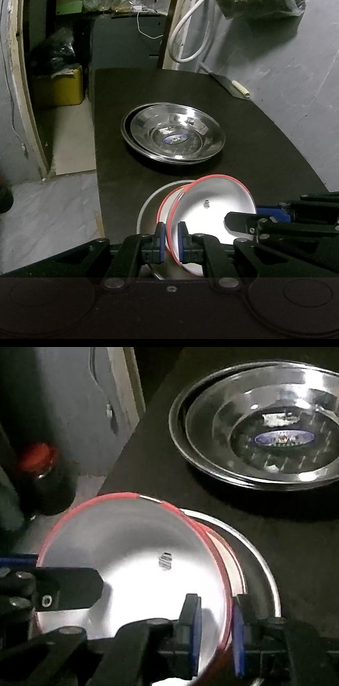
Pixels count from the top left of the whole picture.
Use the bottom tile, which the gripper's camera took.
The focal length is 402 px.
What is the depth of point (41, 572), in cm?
14.6
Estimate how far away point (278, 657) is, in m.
0.098
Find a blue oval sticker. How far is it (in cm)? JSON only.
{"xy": [282, 438], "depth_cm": 31.7}
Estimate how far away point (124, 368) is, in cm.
104.4
